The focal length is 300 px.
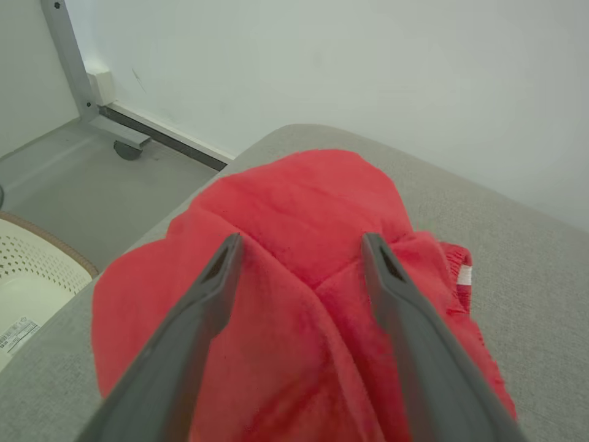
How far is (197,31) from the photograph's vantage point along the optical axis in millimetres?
562

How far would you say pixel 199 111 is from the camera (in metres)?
0.682

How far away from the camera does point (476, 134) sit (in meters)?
0.461

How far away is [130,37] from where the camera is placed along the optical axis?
632 mm

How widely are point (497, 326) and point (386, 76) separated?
1.293 ft

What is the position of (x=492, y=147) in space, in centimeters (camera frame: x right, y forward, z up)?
(31.1, 46.3, 11.5)

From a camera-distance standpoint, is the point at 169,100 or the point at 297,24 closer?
the point at 297,24

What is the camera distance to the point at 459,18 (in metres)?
0.384

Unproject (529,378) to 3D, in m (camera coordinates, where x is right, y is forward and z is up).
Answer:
(0.158, 0.198, -0.106)

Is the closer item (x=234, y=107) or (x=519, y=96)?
(x=519, y=96)

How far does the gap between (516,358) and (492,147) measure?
36.7cm

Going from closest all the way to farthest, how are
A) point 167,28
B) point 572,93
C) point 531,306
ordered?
point 531,306, point 572,93, point 167,28

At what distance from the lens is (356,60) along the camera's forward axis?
47.3cm

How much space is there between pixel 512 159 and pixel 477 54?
0.172m

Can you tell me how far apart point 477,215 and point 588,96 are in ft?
0.841

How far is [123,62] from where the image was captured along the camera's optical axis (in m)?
0.688

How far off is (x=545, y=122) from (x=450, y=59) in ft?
0.535

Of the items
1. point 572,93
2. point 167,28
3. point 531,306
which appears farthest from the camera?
point 167,28

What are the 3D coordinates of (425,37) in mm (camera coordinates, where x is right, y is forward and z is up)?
(185, 414, 260)

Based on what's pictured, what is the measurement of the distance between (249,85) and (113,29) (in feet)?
1.131

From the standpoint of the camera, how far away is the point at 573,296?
0.829 ft

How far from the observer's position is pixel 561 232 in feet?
1.056

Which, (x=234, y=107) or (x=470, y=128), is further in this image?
(x=234, y=107)
